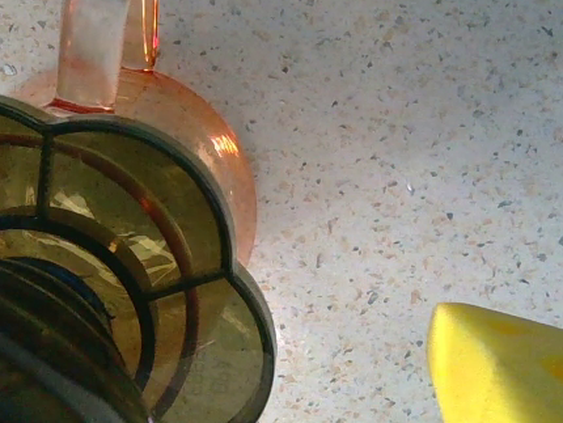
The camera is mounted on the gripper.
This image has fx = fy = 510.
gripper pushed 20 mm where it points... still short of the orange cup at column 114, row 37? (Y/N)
Y
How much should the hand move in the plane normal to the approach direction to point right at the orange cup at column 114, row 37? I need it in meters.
Shift 0.029 m to the left and 0.042 m up.
